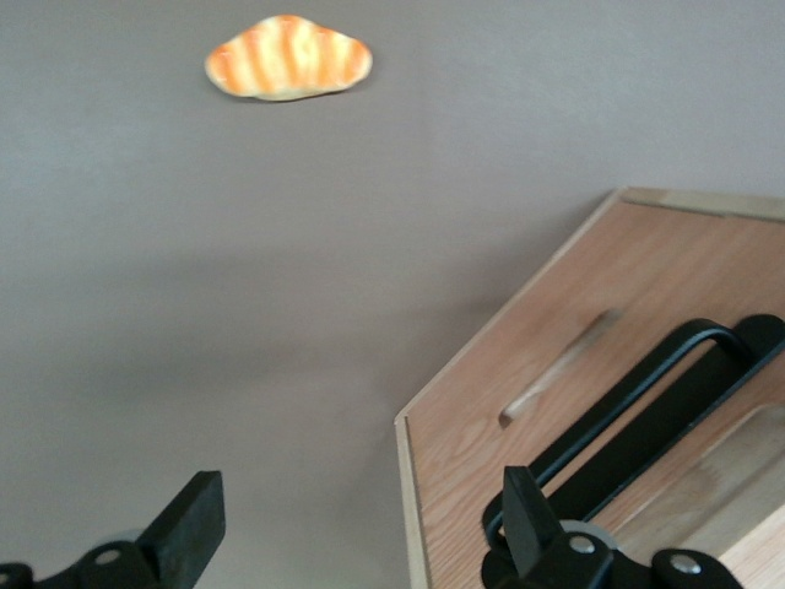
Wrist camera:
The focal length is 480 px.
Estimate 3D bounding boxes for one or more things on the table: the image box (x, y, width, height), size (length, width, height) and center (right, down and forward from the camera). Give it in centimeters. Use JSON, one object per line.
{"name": "toy bread", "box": [205, 15, 167, 86], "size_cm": [13.3, 6.1, 3.0], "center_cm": [-8.7, -19.8, 40.4]}

